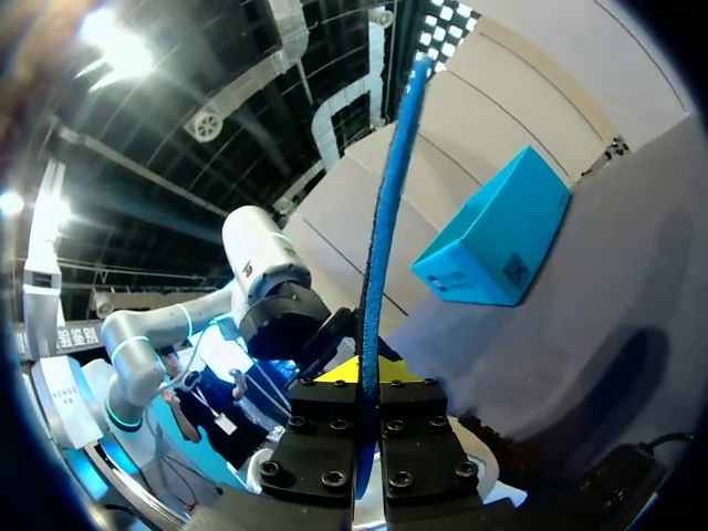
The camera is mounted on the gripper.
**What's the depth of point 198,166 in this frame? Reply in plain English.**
I'd say 3.32 metres.

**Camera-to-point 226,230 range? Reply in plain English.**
Maybe 0.33 metres.

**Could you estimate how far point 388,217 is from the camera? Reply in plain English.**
About 0.08 metres from the camera.

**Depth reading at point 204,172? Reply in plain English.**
About 3.50 metres from the camera.

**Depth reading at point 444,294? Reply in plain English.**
The depth is 0.59 metres.

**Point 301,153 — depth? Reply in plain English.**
Its depth is about 5.08 metres.

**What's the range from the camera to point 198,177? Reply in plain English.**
I'd estimate 3.48 metres.

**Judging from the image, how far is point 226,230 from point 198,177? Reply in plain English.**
Best guess: 4.87 metres.

